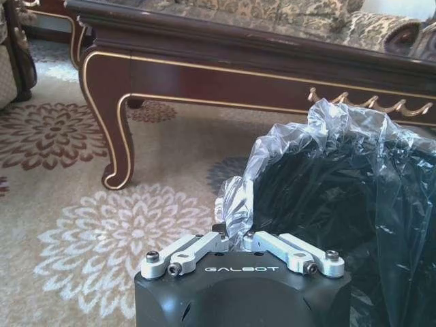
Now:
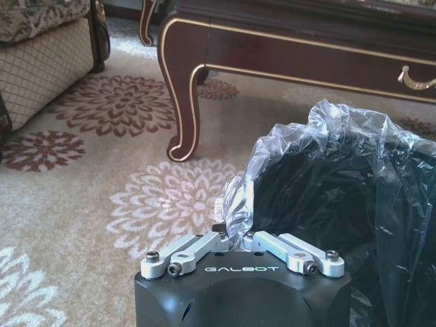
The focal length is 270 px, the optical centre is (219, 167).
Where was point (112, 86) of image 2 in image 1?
[40, 115]
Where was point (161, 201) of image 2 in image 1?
[96, 233]
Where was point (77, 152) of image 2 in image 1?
[0, 190]
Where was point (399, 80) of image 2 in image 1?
[309, 99]
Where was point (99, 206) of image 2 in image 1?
[25, 247]
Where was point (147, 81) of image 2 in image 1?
[81, 107]
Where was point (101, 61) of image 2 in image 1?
[27, 89]
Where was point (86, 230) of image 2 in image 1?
[10, 277]
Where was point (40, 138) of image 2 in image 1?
out of view
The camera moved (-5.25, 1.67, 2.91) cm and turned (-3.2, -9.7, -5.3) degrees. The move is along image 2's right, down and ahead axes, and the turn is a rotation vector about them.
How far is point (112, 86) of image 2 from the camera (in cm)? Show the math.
In image 1: (40, 115)
Lens distortion: small
Without the rotation = (40, 115) rotated by (3.2, 9.7, 5.3) degrees = (103, 91)
Shift in x = 103 - 112 = -9 px, too small to triangulate
Depth by eye ≈ 123.3 cm
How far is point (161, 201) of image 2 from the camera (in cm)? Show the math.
In image 1: (96, 233)
Lens distortion: small
Without the rotation = (96, 233) rotated by (3.2, 9.7, 5.3) degrees = (144, 205)
Shift in x = 144 - 161 = -17 px
Pixels from centre = 144 - 219 = -75 px
Depth = (focal length * move right - pixels from centre * move ahead) / shift = (270 * (-5.25) - (-75) * 2.91) / (-17) = (-1417.5 - (-218.25)) / (-17) = -1199.25 / (-17) = 70.5 cm
